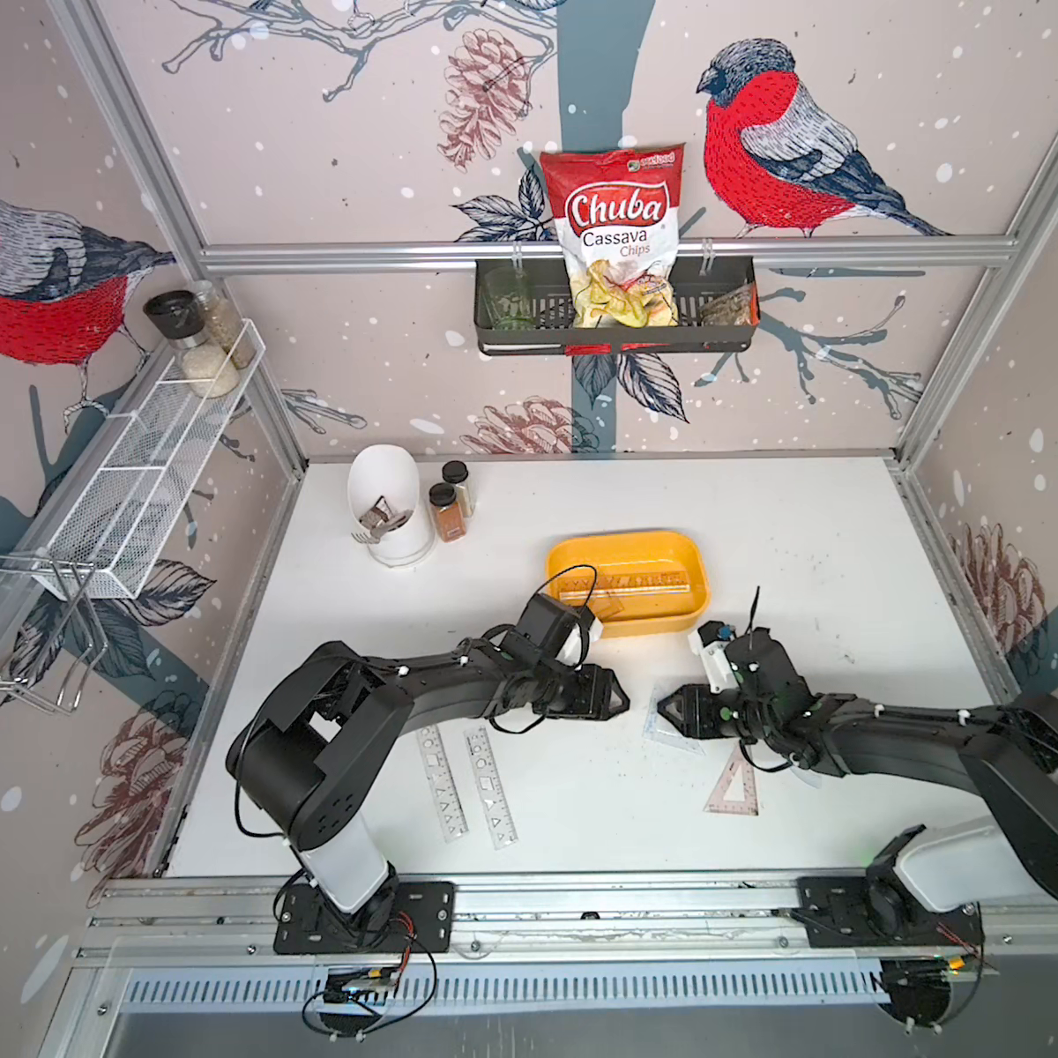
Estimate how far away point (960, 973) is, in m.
0.700
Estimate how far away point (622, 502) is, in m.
1.171
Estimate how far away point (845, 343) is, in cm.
112.0
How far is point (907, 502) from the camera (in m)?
1.182
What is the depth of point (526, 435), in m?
1.245
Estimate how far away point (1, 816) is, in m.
0.652
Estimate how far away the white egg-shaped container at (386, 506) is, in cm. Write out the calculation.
Edges: (375, 445), (398, 568)
True size ≈ 20.4 cm
Size in the image = √((398 − 375)² + (568 − 445)²) = 125 px
Focal length ≈ 640 px
Depth = focal length × true size / size in the image = 640 × 20.4 / 125 = 104.4 cm
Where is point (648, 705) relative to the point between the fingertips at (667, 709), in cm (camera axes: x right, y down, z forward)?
-2.5, 0.1, 2.0
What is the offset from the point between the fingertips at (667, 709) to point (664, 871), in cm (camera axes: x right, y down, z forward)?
-2.2, 16.3, -11.4
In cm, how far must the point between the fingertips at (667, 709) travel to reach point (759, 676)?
21.4
